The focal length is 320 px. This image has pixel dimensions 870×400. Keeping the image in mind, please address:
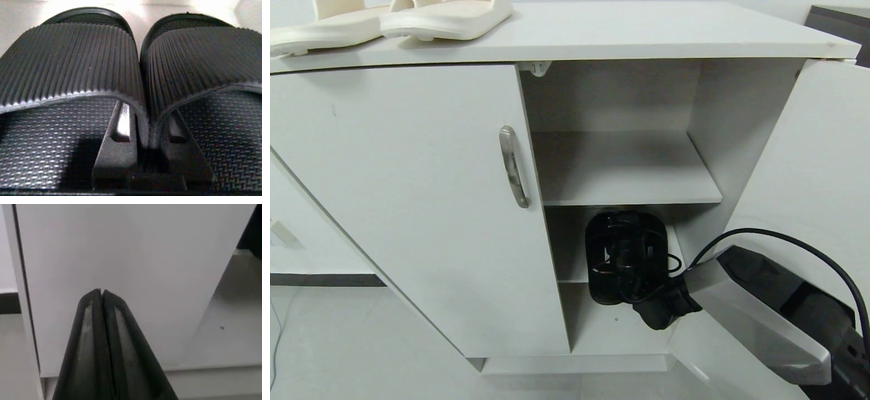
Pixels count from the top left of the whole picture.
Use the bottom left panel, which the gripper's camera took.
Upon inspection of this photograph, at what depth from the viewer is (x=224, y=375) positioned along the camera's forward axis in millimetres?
677

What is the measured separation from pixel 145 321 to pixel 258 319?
283mm

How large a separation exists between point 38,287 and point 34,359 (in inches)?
5.74

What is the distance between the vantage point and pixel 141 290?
38.8 centimetres

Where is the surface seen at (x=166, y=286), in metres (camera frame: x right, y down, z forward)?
(0.039, -0.019, 0.391)

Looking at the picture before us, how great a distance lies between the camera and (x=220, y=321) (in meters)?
0.611

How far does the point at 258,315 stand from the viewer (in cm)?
62.9

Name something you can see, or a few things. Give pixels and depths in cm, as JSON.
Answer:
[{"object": "closed door", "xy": [136, 233], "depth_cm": 32.4}]

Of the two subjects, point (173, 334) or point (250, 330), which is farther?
point (250, 330)

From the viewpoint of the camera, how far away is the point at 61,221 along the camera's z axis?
29.5 centimetres

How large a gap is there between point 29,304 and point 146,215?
16.6cm

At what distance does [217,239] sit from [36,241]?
0.607 feet

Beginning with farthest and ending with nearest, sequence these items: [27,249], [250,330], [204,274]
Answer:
[250,330] > [204,274] > [27,249]

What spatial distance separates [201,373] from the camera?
2.167ft

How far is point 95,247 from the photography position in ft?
1.069

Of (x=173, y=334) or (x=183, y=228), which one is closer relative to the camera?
(x=183, y=228)

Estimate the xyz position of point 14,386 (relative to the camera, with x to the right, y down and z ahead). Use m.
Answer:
(-0.230, 0.168, 0.601)

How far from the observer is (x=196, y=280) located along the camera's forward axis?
0.394m
